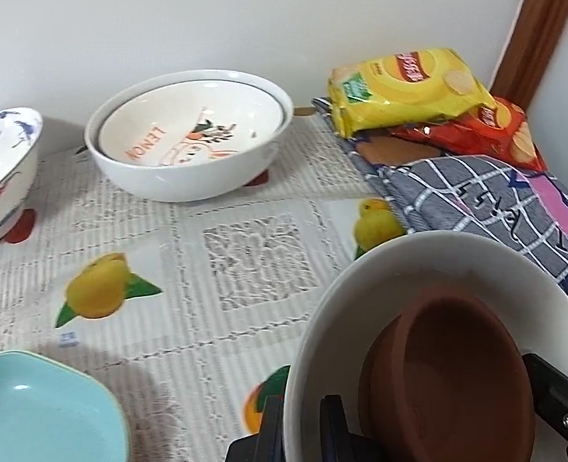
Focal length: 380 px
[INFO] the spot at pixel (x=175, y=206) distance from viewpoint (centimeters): 34.0
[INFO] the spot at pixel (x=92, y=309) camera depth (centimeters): 25.4
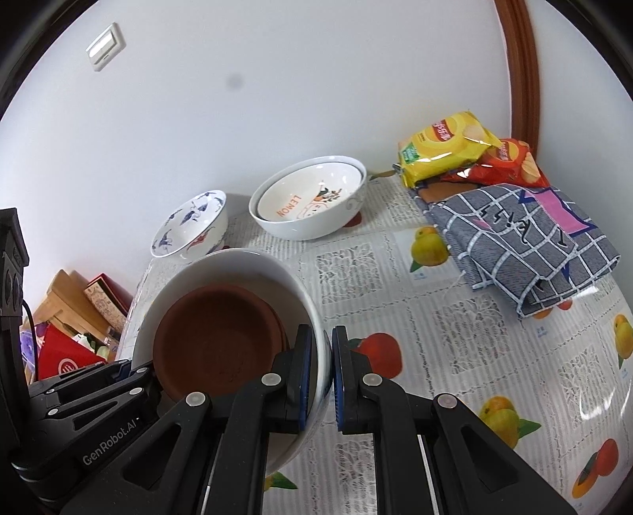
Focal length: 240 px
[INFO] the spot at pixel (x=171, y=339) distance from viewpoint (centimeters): 11.1
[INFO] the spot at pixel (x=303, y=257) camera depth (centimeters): 35.7
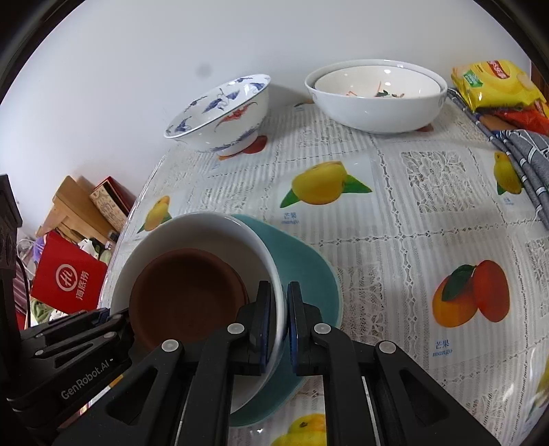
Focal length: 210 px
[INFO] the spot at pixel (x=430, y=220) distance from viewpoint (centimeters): 14.9
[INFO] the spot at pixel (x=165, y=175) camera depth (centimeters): 35.0
